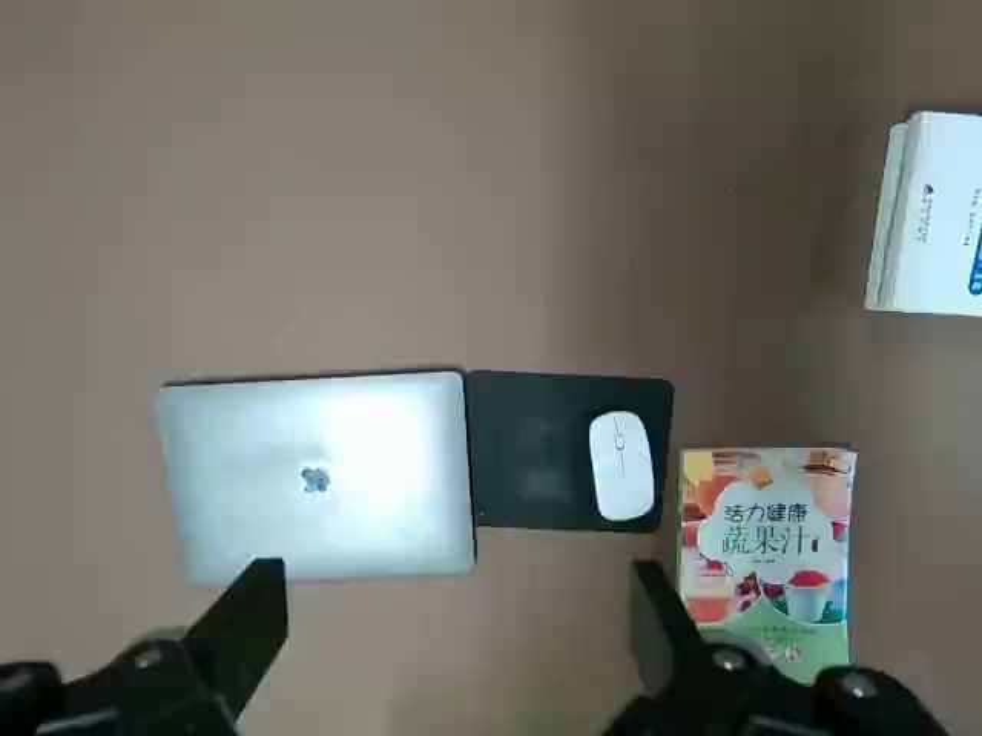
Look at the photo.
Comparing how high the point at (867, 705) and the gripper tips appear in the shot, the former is lower.
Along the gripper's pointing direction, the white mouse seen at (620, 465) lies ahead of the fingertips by 42 cm.
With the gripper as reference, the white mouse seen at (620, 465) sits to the right.
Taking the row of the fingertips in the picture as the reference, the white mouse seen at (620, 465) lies above it.
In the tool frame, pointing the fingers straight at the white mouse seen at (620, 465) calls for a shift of 12 cm to the right and 9 cm down.
